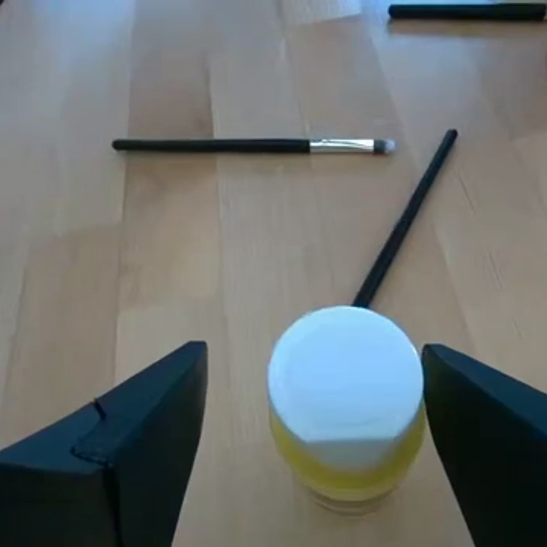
Query: How far is the yellow paint bottle @ (347, 403) from the end of the gripper fingers?
Result: Around 26 millimetres to the yellow paint bottle @ (347, 403).
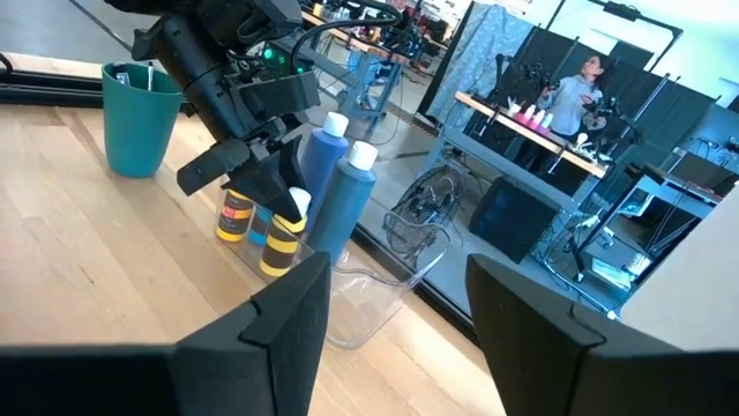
Query: How far is the yellow paint bottle @ (281, 240) from the end of the gripper fingers?
Result: Around 295 millimetres to the yellow paint bottle @ (281, 240).
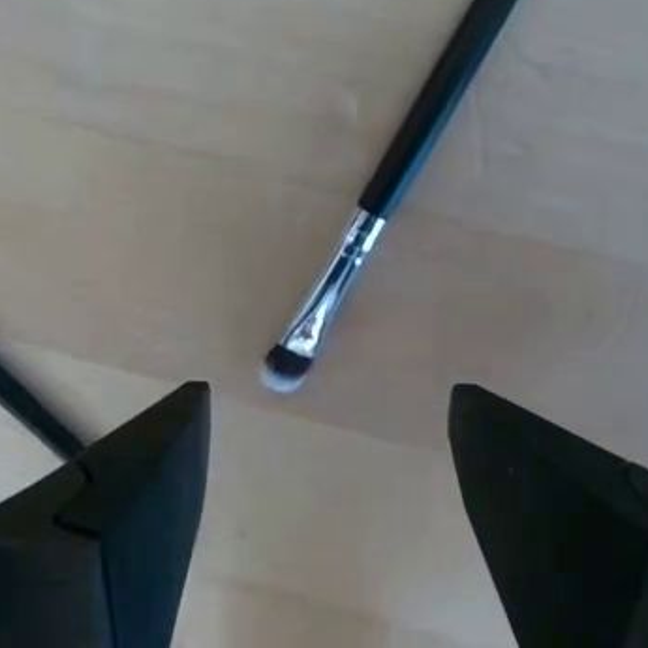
Query: How far is the thin dark paintbrush @ (404, 151) from the end of the gripper fingers?
Result: Around 46 millimetres to the thin dark paintbrush @ (404, 151).
